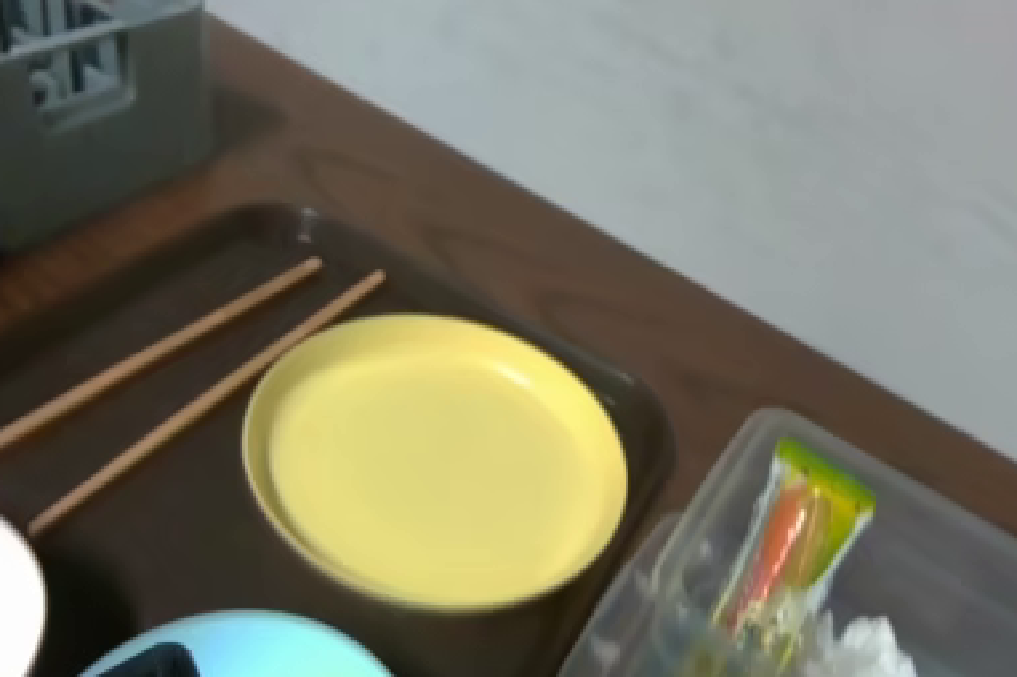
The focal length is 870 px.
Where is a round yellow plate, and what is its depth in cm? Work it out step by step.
Position in the image: (435, 457)
Edge pixels: (246, 462), (624, 462)
Size in the image = 624 - 246 = 378 px
Actual size: about 18.1 cm
Distance from the camera = focal length * actual size / size in the image = 870 * 18.1 / 378 = 41.7 cm
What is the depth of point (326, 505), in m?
0.394
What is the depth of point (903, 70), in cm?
49.9
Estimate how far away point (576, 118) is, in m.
0.606
